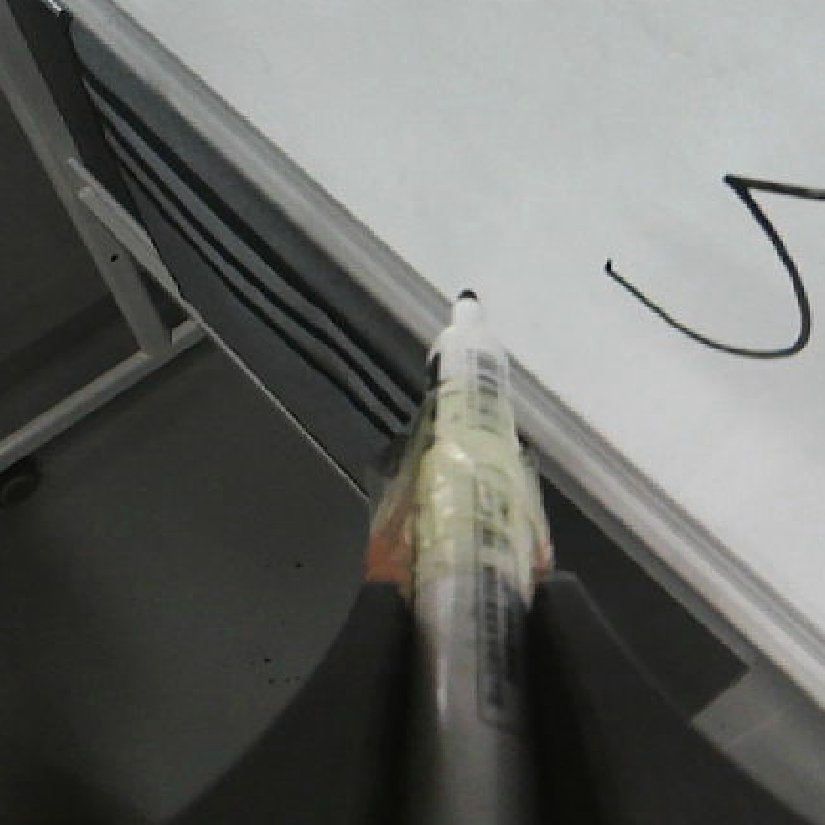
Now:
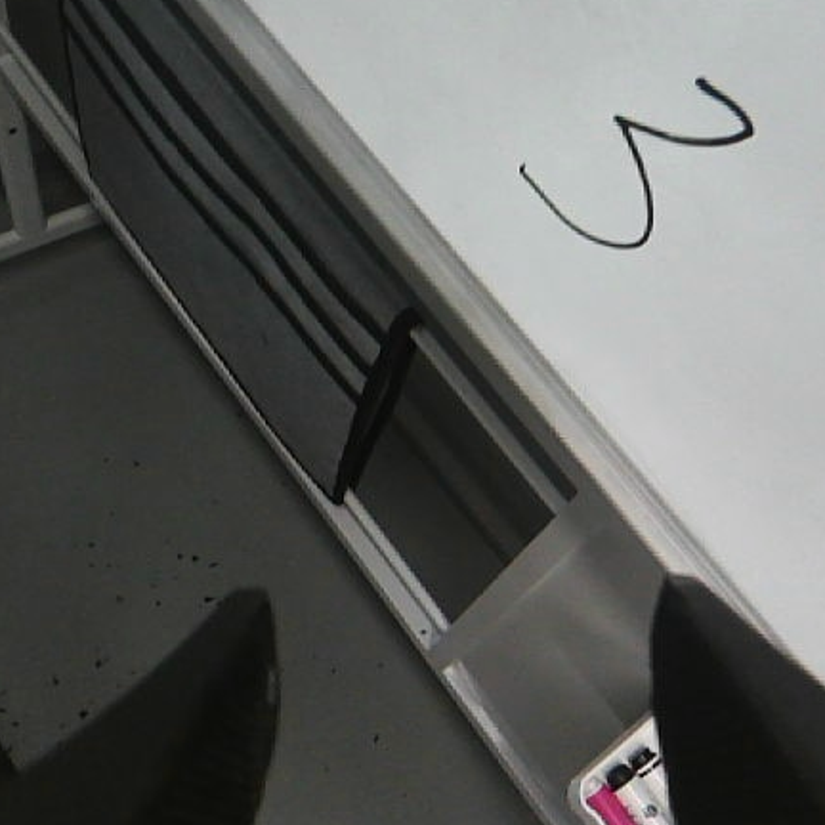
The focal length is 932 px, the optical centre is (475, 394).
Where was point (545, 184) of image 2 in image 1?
[643, 282]
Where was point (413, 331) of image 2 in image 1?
hidden
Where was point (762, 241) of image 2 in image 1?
out of view
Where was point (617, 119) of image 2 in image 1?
[730, 179]
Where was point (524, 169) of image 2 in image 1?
[611, 266]
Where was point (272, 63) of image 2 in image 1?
[284, 183]
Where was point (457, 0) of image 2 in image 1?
[482, 61]
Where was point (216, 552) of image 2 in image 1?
hidden
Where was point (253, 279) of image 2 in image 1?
[345, 398]
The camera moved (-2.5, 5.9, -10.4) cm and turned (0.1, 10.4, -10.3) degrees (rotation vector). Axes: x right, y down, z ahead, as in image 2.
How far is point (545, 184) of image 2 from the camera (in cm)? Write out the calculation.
Same point in image 1: (643, 282)
Lens distortion: small
Without the rotation = (643, 282) rotated by (-0.1, -10.4, 10.3) degrees = (490, 302)
Parallax in y = 302 − 184 = 118 px
Pixels from centre = 302 − 394 = -92 px
Depth = (focal length × move down − pixels from centre × move ahead) / parallax = (932 × 5.9 − (-92) × (-10.4)) / 118 = (5498.8 − 956.8) / 118 = 4542 / 118 = 38.5 cm
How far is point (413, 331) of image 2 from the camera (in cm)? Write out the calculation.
Same point in image 1: hidden, so can't triangulate
Estimated depth ≈ 52.8 cm
